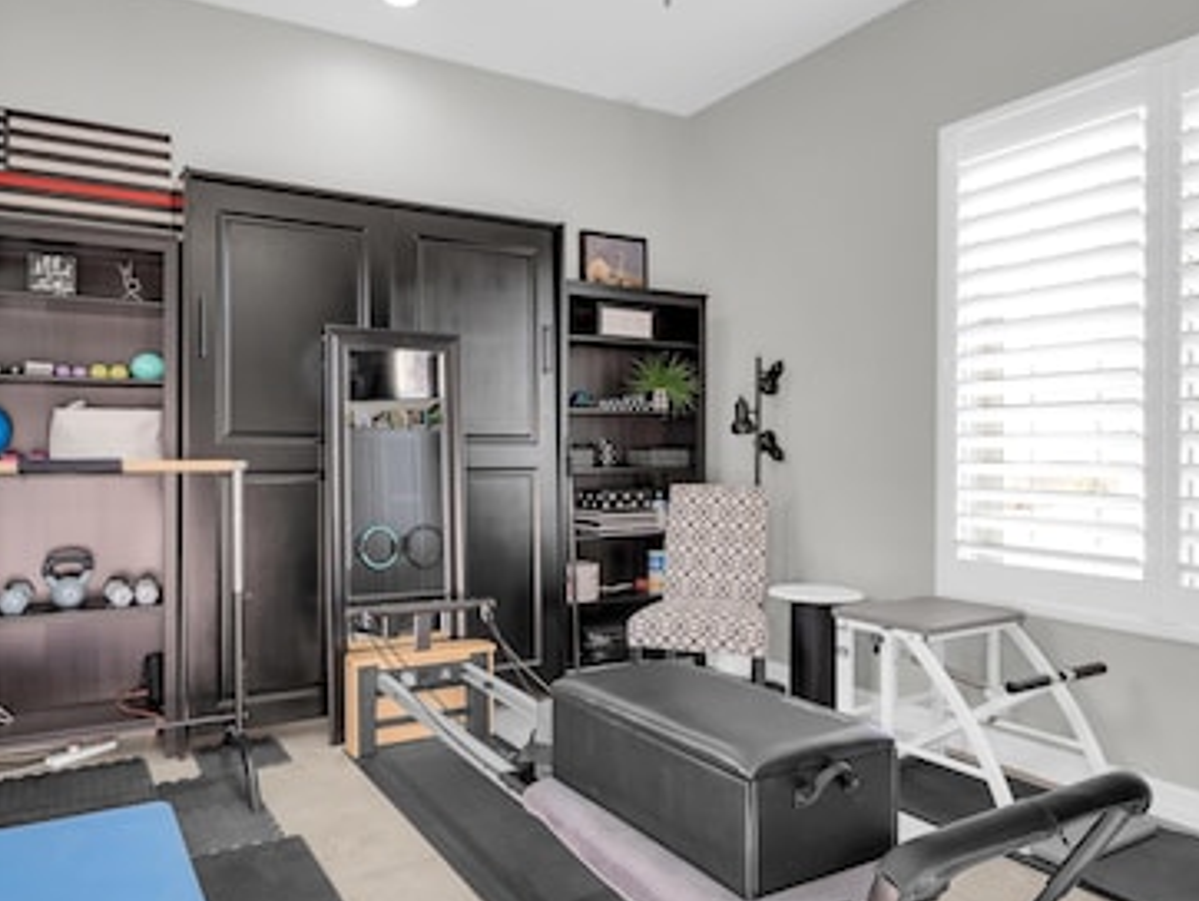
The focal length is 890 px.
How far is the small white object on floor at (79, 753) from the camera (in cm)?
338.5
